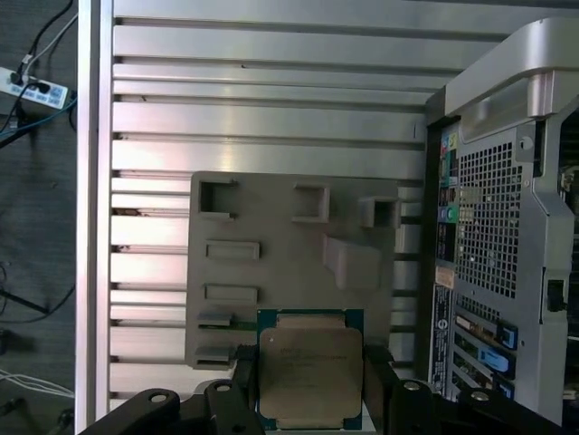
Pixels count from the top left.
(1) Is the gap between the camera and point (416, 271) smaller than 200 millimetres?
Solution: no
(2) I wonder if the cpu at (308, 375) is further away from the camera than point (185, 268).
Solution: no
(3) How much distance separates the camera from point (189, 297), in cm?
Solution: 37.4 centimetres
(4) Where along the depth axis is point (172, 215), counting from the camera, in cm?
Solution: 37.8 centimetres
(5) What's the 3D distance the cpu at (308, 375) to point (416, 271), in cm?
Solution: 27.6 centimetres
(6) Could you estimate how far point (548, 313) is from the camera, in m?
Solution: 0.219 metres
